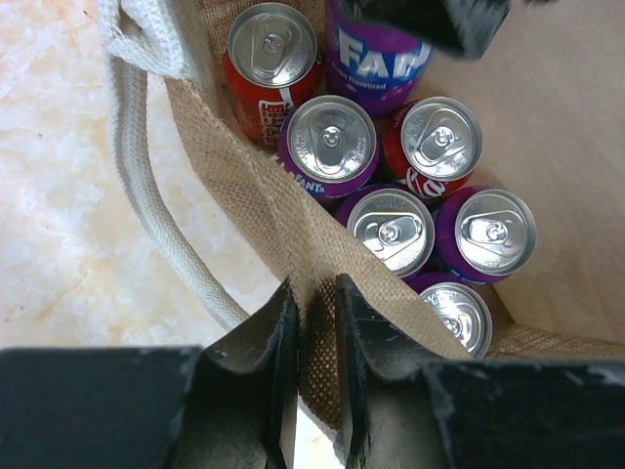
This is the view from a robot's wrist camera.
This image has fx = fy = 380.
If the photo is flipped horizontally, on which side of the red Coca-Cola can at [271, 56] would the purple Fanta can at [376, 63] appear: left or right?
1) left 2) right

1

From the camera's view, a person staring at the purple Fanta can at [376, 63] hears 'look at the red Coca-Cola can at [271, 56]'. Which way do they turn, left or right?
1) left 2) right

1

